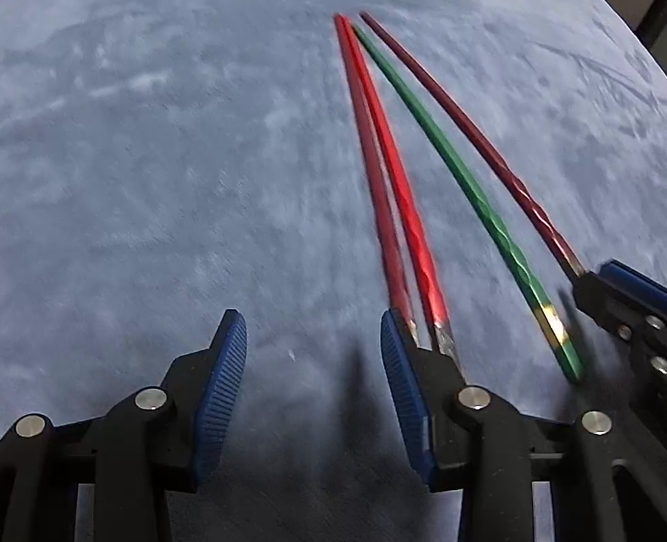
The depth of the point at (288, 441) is 14cm.
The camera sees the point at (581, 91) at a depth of 26cm.
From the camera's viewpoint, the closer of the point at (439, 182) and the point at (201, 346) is the point at (201, 346).
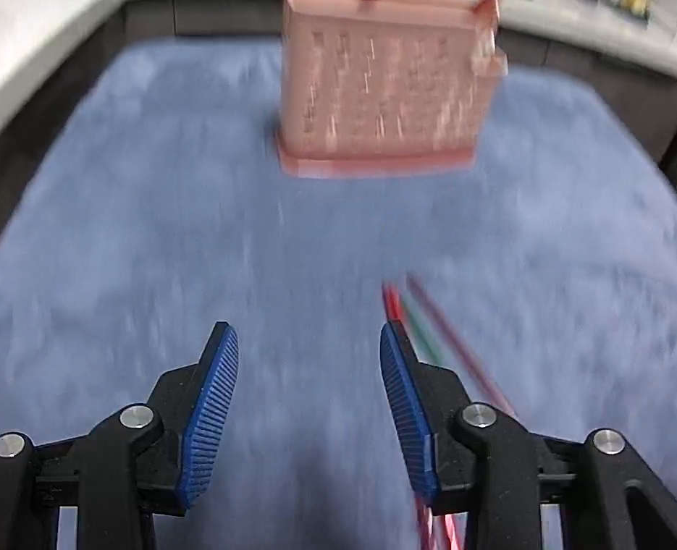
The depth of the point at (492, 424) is 8cm.
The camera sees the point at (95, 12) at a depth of 47cm.
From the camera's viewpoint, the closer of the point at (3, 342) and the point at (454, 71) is the point at (3, 342).
